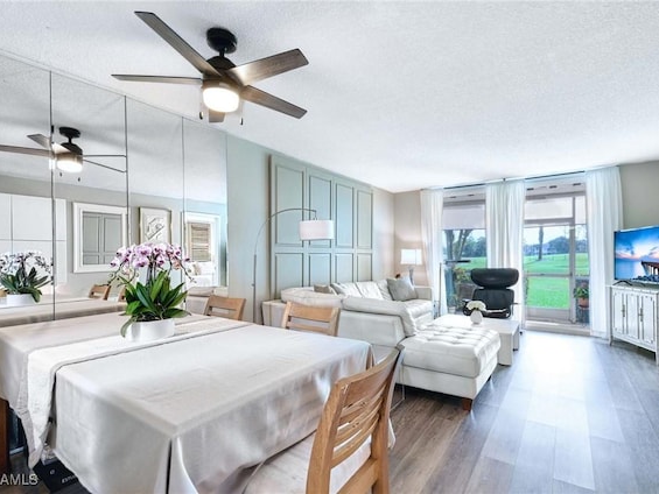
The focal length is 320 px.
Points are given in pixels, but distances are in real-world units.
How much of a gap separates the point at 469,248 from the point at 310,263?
3.24 metres

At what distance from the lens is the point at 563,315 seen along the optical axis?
519 cm

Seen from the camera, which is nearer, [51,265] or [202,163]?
[51,265]

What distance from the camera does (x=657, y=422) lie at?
227cm

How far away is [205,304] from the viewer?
2.43 metres

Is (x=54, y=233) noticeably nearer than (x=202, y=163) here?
Yes

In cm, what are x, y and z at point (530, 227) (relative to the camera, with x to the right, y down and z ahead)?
(340, -33, 538)

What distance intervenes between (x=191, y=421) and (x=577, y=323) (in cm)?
612

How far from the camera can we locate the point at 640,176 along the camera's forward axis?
4452 millimetres

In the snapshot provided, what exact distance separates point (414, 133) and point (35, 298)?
136 inches

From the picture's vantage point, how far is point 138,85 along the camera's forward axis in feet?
7.88

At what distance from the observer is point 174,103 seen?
106 inches

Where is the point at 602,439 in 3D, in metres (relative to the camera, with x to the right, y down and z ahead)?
(1.79, 1.27, 2.08)

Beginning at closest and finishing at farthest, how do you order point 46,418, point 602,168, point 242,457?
point 242,457, point 46,418, point 602,168

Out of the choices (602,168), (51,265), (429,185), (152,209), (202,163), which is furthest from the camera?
(429,185)

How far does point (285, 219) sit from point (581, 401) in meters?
3.44

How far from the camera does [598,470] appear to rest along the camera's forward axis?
1.79 meters

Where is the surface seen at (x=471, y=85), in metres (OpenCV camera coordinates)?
(1.08, -1.22, 2.40)

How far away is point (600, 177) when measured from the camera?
4638 mm

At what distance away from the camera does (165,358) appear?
1.29 meters

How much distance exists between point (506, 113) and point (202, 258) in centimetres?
311

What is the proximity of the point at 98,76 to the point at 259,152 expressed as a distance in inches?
67.5

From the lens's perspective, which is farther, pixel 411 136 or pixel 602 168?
pixel 602 168
